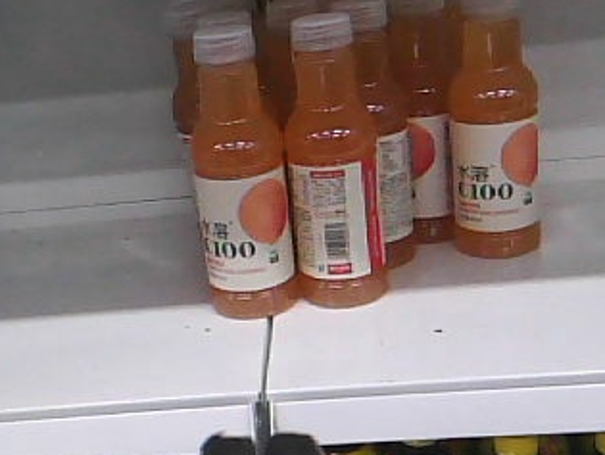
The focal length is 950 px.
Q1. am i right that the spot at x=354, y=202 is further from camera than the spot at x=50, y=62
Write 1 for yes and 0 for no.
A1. 0

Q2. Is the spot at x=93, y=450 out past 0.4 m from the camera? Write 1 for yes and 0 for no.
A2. 1

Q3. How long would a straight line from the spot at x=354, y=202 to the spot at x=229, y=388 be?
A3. 0.153 m

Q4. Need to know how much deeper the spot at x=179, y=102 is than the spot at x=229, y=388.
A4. Depth difference is 0.173 m.

